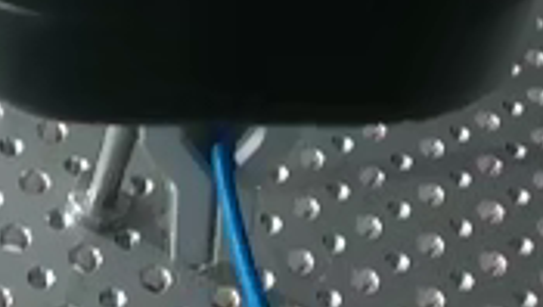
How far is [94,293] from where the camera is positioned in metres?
0.248

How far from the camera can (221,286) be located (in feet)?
0.862

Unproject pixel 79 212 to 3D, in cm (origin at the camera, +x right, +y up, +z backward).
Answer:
(-5.4, -1.7, -26.0)

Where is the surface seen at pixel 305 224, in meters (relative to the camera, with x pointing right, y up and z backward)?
(0.010, -0.021, -0.286)

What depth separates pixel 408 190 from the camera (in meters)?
0.308

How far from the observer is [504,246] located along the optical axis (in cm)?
30.6

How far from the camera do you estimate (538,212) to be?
12.59 inches

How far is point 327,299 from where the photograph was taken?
275 millimetres

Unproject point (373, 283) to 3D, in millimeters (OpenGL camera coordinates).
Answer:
(30, -38, -282)

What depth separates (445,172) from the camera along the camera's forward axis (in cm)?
31.8

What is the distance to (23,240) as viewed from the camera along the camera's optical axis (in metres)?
0.253

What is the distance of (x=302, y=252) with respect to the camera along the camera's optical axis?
0.919 ft
